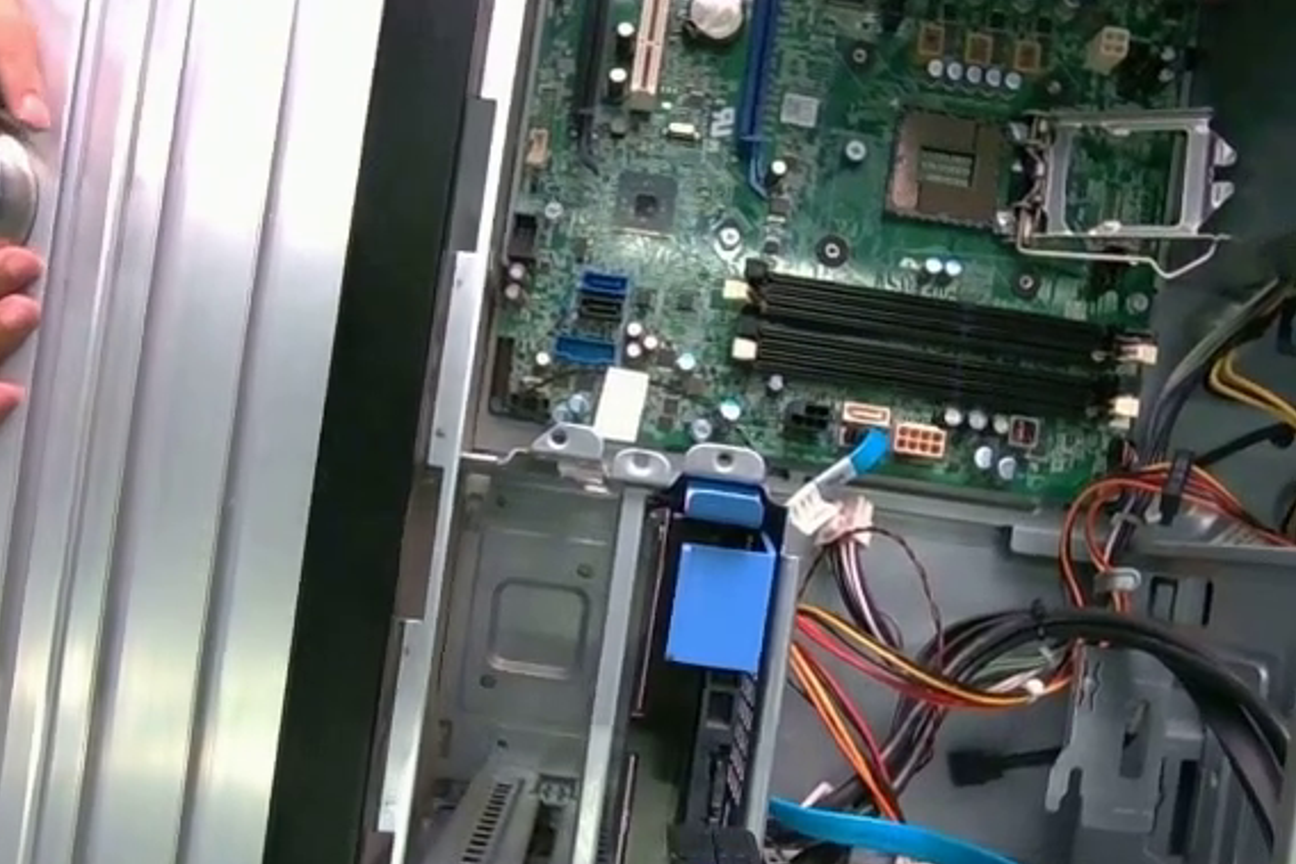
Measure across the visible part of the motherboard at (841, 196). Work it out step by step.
Real size ≈ 23.7 cm
Endpoints: (517, 157), (1169, 237)
Size in pixels = √((1169 − 517)² + (237 − 157)²) = 657 px
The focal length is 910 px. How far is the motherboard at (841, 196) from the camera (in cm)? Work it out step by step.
Distance from the camera = focal length × real size / size in pixels = 910 × 23.7 / 657 = 32.8 cm
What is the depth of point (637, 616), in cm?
20.0
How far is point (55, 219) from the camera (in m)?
0.347
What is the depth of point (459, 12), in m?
0.178
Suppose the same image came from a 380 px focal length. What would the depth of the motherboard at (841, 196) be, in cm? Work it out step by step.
Distance from the camera = focal length × real size / size in pixels = 380 × 23.7 / 657 = 13.7 cm
